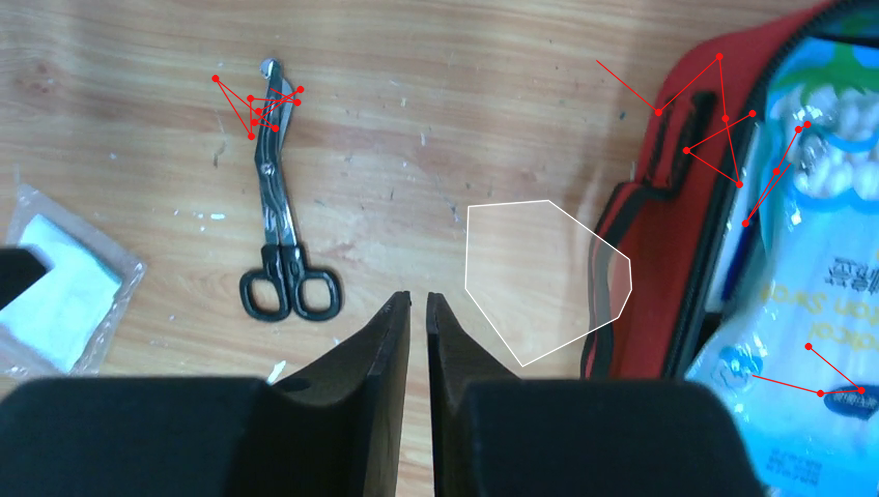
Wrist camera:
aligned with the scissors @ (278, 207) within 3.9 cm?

nope

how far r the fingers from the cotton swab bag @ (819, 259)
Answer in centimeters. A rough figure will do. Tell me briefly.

approx 15 cm

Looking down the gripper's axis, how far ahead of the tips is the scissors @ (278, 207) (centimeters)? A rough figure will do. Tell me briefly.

9 cm along the approach axis.

